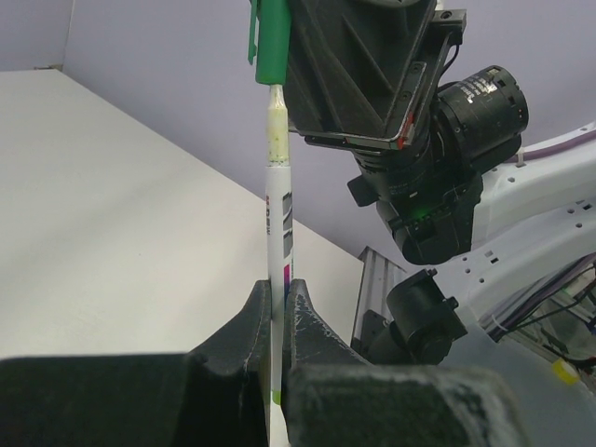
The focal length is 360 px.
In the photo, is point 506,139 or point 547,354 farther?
point 547,354

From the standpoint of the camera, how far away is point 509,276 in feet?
1.27

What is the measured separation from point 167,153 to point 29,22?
33.5cm

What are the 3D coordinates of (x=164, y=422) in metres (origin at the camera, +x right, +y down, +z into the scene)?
(-0.012, 0.017, 0.032)

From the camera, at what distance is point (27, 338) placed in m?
0.31

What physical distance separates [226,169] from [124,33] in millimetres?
321

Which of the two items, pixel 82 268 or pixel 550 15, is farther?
pixel 550 15

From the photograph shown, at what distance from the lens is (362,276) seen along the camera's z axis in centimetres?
67.5

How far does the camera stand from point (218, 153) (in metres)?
0.75

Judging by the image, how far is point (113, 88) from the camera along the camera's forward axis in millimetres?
745

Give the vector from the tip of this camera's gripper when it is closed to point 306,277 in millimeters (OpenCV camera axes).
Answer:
(15, 56, 437)

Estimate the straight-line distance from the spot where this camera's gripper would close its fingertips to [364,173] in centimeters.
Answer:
15.6

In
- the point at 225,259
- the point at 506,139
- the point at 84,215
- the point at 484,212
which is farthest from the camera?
the point at 225,259

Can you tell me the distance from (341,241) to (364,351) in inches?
12.02

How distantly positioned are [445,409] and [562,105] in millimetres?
720

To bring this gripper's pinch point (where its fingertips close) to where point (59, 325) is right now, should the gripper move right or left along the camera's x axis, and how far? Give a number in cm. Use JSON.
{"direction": "left", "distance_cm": 21.6}

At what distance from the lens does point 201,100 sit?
0.71m

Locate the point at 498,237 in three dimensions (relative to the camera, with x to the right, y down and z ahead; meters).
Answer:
(0.223, 0.013, 0.410)

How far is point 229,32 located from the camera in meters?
0.65

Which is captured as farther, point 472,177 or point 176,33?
point 176,33

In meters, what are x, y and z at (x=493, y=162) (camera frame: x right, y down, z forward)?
(0.151, -0.051, 0.286)

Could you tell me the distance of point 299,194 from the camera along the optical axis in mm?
744

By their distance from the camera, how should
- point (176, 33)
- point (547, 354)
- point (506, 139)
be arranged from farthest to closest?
point (547, 354), point (176, 33), point (506, 139)

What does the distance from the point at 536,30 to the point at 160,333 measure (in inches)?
26.77

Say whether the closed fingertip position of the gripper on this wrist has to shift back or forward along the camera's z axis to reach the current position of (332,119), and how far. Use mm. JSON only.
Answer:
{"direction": "forward", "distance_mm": 31}

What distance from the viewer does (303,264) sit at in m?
0.61

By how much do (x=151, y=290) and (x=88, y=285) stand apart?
6.4 cm
